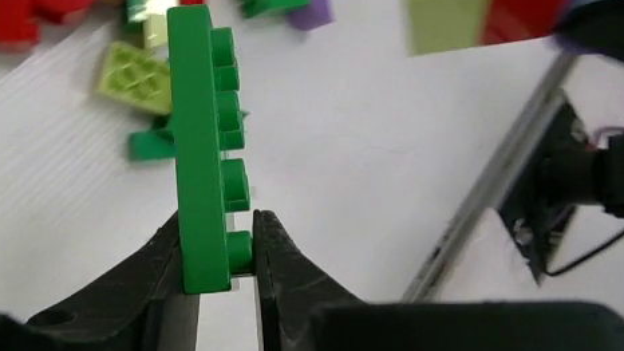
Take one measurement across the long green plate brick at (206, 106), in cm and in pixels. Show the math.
True span ≈ 6.3 cm
Opposite edges: (200, 5), (219, 291)
Span in the image = √((219 - 200)² + (291 - 5)²) = 287 px
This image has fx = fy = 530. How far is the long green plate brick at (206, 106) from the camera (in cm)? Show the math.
Distance from the camera = focal length × true span / span in the image = 530 × 6.3 / 287 = 11.6 cm
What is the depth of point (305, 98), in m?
0.423
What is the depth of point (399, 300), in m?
0.476
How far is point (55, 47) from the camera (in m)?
0.319
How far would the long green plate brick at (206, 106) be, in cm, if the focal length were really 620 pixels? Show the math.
Distance from the camera = focal length × true span / span in the image = 620 × 6.3 / 287 = 13.6 cm
